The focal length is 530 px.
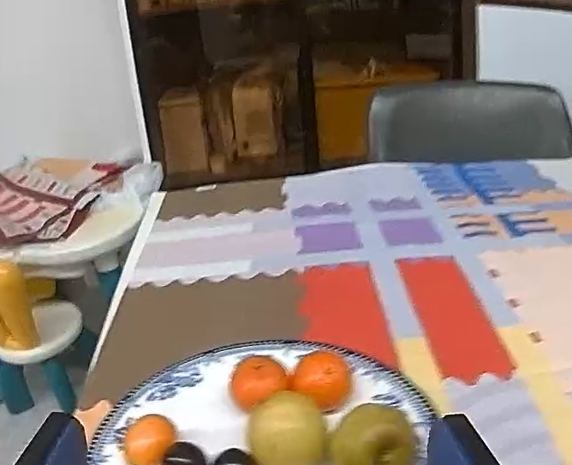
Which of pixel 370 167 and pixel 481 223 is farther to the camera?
pixel 370 167

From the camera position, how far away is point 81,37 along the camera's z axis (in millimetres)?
1483

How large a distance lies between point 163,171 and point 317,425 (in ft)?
4.019

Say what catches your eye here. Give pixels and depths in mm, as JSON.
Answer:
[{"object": "patchwork tablecloth", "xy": [563, 299], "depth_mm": 426}]

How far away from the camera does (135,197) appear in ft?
4.382

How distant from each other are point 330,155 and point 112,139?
2.403 feet

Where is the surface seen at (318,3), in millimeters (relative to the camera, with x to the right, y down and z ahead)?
(91, -601, 1290)

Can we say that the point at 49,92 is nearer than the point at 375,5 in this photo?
No

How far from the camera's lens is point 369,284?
47.2cm

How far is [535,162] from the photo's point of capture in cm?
74.5

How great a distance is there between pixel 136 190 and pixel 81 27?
60.3 cm

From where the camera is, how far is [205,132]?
4.691 ft

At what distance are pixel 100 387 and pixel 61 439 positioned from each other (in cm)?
29.2

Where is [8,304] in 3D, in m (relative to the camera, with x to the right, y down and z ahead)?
(-0.658, 0.161, 1.117)

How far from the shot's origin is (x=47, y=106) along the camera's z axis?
61.69 inches

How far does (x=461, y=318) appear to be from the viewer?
41.4cm

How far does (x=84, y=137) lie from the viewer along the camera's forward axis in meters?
1.627

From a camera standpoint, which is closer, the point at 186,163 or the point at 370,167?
the point at 370,167
